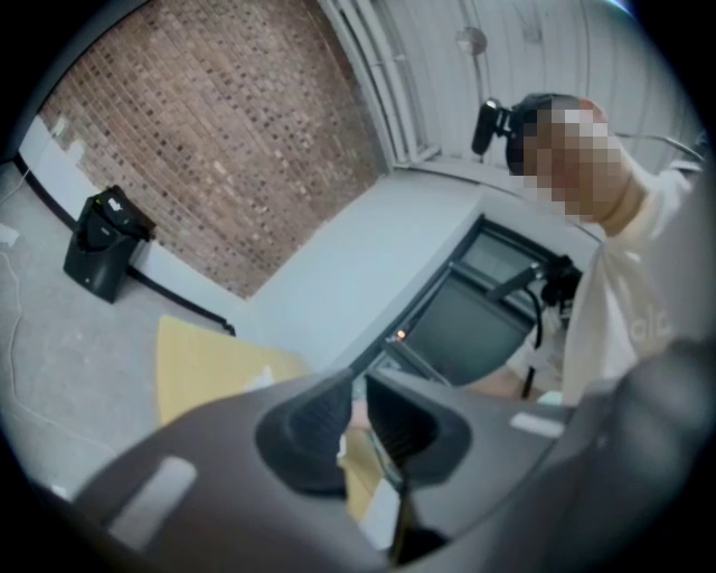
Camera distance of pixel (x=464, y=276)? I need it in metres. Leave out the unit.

1.28

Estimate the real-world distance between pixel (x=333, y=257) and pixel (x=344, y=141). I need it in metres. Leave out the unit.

1.18

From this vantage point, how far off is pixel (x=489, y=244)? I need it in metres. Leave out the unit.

1.47

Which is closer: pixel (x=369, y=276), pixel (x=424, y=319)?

pixel (x=369, y=276)

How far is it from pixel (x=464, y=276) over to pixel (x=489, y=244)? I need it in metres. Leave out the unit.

0.61

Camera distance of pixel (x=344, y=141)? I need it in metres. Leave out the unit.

1.35

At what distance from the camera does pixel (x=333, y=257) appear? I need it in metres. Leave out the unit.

1.46

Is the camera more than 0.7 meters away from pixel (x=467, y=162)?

yes

